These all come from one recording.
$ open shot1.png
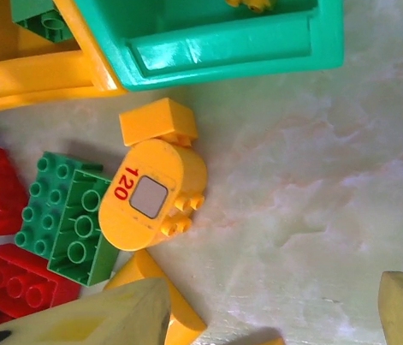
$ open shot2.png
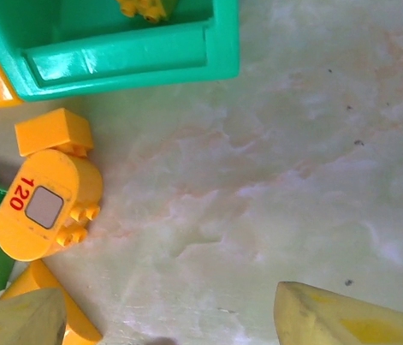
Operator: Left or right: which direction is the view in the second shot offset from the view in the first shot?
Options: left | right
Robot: right
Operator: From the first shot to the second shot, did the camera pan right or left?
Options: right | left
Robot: right
